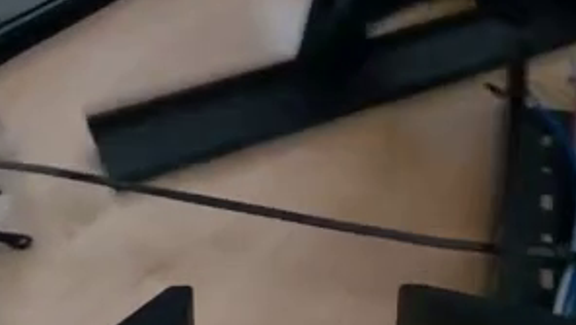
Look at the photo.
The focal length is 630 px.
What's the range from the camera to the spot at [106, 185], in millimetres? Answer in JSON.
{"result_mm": 315}
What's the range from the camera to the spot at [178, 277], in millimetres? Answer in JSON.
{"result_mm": 265}
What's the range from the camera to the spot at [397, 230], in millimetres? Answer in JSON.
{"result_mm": 283}
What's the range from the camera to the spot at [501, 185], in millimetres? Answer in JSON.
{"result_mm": 308}
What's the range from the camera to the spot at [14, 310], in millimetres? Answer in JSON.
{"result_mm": 251}
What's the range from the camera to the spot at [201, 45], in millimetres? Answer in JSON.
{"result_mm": 435}
